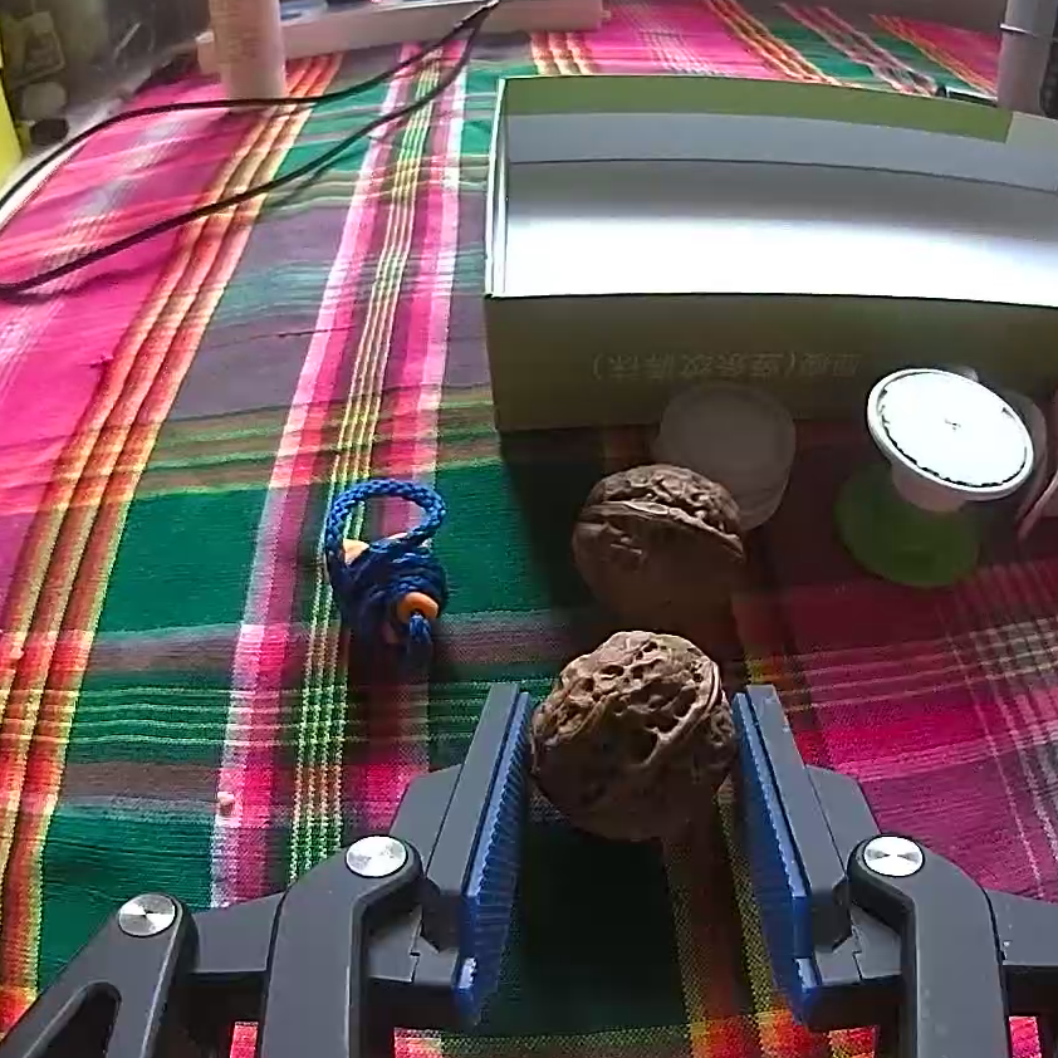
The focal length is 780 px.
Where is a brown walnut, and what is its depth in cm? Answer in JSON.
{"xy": [633, 733], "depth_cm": 10.2}
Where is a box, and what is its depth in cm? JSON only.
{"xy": [794, 239], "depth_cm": 23.2}
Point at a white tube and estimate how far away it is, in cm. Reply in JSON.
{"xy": [250, 63], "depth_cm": 30.0}
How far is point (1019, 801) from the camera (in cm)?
12.0
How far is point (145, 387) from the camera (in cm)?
18.1
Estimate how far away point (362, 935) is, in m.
0.066
